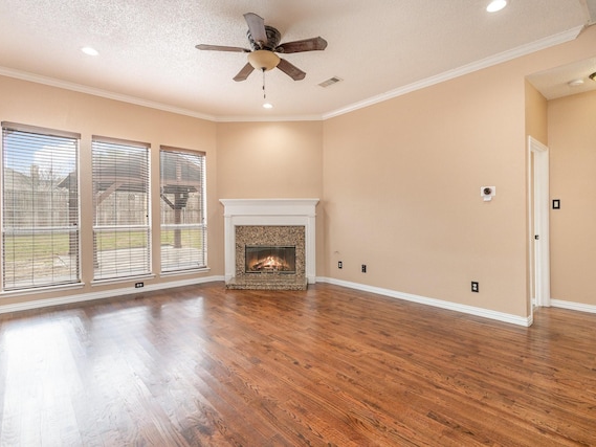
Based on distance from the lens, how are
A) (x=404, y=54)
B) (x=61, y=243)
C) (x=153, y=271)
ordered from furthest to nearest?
1. (x=153, y=271)
2. (x=61, y=243)
3. (x=404, y=54)

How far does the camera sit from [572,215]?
3.88 meters

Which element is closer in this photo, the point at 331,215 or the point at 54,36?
the point at 54,36

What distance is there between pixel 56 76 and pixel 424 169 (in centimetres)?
509

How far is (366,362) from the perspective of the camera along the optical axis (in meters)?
2.52

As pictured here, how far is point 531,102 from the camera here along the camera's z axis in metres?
3.47

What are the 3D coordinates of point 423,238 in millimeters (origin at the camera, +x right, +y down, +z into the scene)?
(1747, 205, 4190)

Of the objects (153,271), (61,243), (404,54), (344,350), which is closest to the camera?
(344,350)

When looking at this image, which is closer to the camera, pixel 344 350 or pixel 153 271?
pixel 344 350

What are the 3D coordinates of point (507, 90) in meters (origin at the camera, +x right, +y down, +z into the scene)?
(2.36, -1.50, 3.40)

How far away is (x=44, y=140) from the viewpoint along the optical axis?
4008mm

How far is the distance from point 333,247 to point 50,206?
14.1 feet

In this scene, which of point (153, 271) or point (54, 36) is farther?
point (153, 271)

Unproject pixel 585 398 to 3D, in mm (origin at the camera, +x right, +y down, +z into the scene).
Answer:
(1932, 1178, 2042)

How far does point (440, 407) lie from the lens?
1.94 metres

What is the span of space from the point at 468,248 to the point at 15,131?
19.5 feet

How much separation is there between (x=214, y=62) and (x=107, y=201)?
8.64 feet

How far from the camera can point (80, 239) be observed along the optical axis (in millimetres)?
4234

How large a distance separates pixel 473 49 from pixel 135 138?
15.6 ft

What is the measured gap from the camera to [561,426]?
1770mm

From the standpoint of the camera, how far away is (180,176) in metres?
5.23

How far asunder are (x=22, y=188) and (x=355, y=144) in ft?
15.7

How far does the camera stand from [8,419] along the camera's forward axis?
1.80 meters
